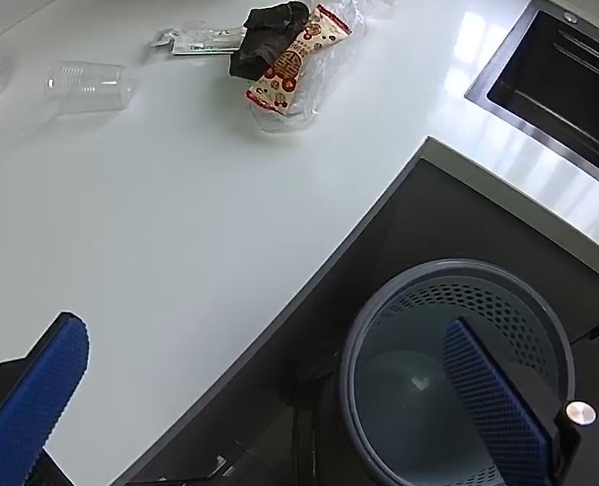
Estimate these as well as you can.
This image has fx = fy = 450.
**checking depth order, the grey perforated bin at [399, 413] or the spot at pixel [198, 171] nearer the camera? Tell me briefly.**
Should be the spot at pixel [198, 171].

**Which sits further from the lens, the small flat packet at [193, 42] or the spot at pixel [195, 386]? Answer in a sentence.**
The small flat packet at [193, 42] is the farther one.

**In this picture, how far from the camera is the white counter at [137, 215]? Tell me briefly.**
16.2 inches.

**Can you tell me whether the red-and-white snack wrapper at [299, 57] or the spot at pixel [233, 53] is closer to the camera? Answer in a sentence.**
The red-and-white snack wrapper at [299, 57] is closer.

**what's the real distance the small flat packet at [193, 42] to the white counter at [137, 215]
Tell me briefly.**
approx 11.2 inches

**the depth at the spot at pixel [52, 282]? Tell me briefly.**
Close to 14.6 inches.

